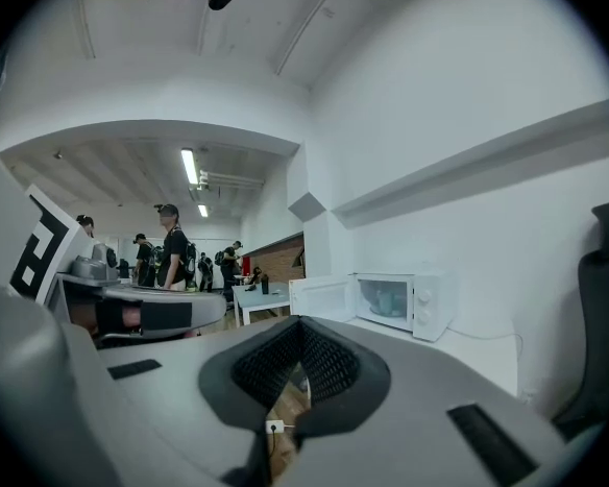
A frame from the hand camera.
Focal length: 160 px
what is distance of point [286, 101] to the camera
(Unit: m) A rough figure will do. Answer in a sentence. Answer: The scene depth at point [286, 101] is 1.28 m.
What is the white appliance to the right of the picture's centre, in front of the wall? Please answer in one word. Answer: Microwave
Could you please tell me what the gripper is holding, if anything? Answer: Nothing, it's empty.
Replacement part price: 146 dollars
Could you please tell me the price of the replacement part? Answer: 146 dollars
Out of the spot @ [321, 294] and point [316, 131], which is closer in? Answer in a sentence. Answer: Of the spot @ [321, 294] and point [316, 131], the lower depth value goes to the spot @ [321, 294].
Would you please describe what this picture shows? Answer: A wide-angle view over a grey gripper with black fingers shows a white room with an open microwave on a white surface, and several people in dark clothes and caps in the background.
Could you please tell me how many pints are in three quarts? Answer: There are six pints in three quarts.
